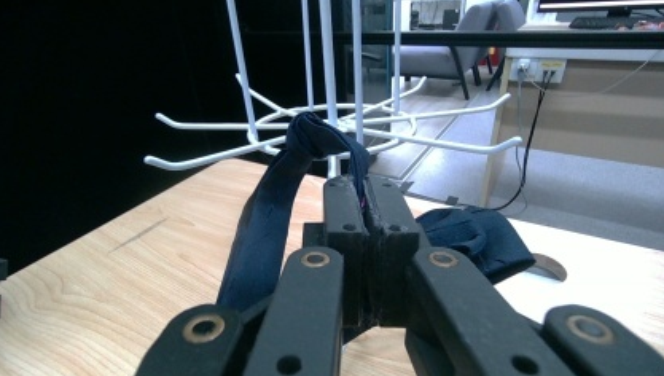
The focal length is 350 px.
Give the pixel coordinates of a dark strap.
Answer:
[268, 219]

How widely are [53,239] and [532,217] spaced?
1.700 meters

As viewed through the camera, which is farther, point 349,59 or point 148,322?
point 349,59

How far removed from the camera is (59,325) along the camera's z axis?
343 mm

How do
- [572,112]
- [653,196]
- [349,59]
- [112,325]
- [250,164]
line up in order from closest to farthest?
[112,325] → [250,164] → [572,112] → [349,59] → [653,196]

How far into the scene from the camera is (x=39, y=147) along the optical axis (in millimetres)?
801

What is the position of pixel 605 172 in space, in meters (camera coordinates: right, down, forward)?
(1.402, -0.077, 1.764)

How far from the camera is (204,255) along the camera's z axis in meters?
0.423

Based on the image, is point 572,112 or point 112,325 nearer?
point 112,325

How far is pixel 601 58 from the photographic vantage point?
108.9 cm

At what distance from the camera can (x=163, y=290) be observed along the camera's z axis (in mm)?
376

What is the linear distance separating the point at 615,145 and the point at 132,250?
147.0 centimetres

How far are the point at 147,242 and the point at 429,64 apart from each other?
108.65 inches

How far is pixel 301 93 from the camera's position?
1.326m

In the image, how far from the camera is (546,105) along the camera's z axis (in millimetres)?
1226

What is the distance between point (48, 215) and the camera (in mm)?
842

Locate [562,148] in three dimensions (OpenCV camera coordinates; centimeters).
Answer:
(85.4, -14.4, 127.5)

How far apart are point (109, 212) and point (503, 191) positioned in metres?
1.577
